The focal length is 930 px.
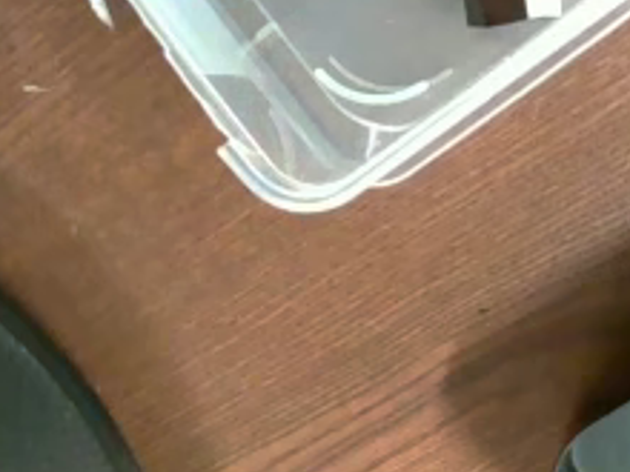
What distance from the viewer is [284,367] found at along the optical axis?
0.337m

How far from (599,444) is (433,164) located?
111 millimetres

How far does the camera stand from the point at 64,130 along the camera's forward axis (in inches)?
13.54

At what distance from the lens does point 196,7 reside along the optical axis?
0.289m

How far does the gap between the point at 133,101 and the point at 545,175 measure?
148mm

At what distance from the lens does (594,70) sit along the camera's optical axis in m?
0.308

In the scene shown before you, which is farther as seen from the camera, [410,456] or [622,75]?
[410,456]

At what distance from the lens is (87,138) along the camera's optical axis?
1.124ft

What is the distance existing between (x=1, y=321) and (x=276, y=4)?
15.5 cm

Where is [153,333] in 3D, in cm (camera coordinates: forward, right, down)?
(34.5, -6.0, 3.6)

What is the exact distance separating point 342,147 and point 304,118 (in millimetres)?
16

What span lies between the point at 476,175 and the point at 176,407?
139 mm

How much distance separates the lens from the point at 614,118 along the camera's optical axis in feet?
1.012

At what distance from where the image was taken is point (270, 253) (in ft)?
1.095

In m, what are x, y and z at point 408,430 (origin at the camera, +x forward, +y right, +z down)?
(0.331, 0.033, 0.069)

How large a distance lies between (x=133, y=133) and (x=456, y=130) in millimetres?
117

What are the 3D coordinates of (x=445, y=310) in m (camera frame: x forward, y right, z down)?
(0.324, 0.045, 0.026)

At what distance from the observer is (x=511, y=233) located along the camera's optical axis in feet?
1.043

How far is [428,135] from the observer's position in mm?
311
